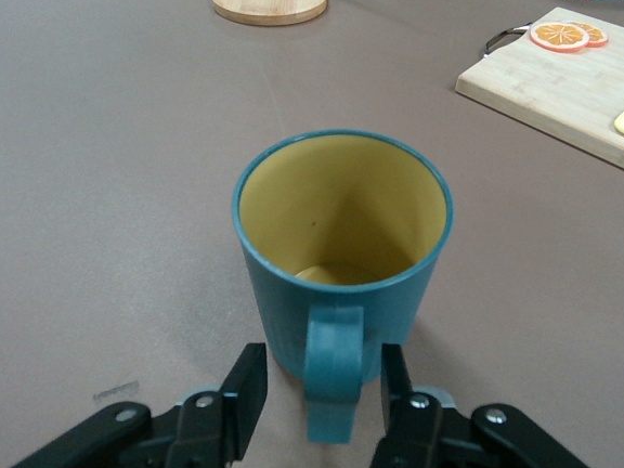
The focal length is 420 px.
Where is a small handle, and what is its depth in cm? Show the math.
Position in the image: (332, 376)
Opposite edges: (303, 373), (361, 375)
Span in pixels = √((361 - 303)² + (375 - 373)²) = 58 px
Actual span ≈ 1.7 cm
Depth = focal length · actual span / span in pixels = 420 · 1.7 / 58 = 12.3 cm
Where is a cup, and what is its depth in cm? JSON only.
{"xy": [341, 212], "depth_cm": 22.2}
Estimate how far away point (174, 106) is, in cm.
35.4
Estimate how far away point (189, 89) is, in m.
0.373
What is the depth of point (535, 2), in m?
0.549
